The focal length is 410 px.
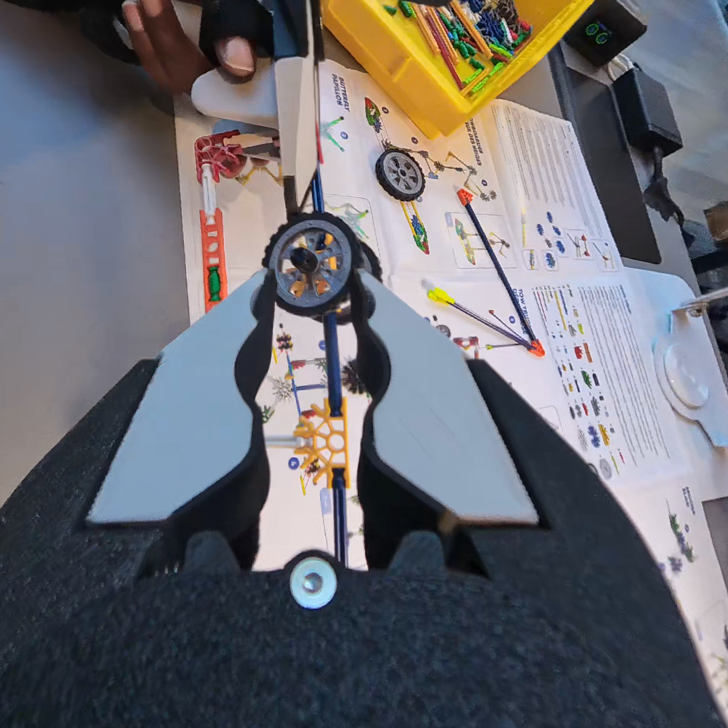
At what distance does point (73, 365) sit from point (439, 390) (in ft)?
0.635

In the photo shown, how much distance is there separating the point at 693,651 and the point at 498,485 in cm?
2.7

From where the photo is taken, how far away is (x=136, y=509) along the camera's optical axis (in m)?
0.063

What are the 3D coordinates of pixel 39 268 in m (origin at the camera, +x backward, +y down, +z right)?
(-0.191, -0.050, -0.169)

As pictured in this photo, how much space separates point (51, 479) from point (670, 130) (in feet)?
2.311

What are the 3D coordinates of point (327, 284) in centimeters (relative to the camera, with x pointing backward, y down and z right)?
(-15.3, -3.2, -1.5)

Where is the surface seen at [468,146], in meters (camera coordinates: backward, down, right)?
(-0.376, -0.207, 0.095)

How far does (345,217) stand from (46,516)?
0.885ft

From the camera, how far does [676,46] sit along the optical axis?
2597mm

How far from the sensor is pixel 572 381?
14.98 inches

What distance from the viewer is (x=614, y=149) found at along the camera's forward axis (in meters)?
0.508

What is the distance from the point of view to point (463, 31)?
392 millimetres

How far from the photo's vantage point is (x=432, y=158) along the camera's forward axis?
13.79 inches

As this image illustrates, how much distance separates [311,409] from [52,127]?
220 millimetres

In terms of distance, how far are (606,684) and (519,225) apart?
0.392 metres

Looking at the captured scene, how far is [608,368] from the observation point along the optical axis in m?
0.405

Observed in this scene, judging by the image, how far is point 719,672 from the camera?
1.287 ft

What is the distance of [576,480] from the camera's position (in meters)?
0.076
